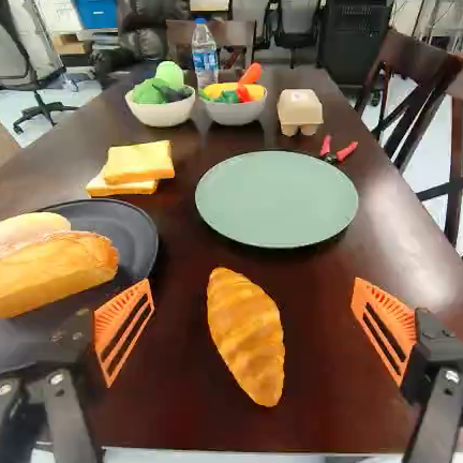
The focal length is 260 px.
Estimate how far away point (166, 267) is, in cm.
33.0
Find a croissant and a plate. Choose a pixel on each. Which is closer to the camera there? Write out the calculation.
Croissant: pixel (247, 338), depth ≈ 21.9 cm
Plate: pixel (277, 197), depth ≈ 42.5 cm
Comparison: 21.9 < 42.5
Closer to the camera: croissant
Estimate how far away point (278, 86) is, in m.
0.89
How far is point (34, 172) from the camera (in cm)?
50.2
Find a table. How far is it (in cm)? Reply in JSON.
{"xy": [189, 423], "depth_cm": 21.0}
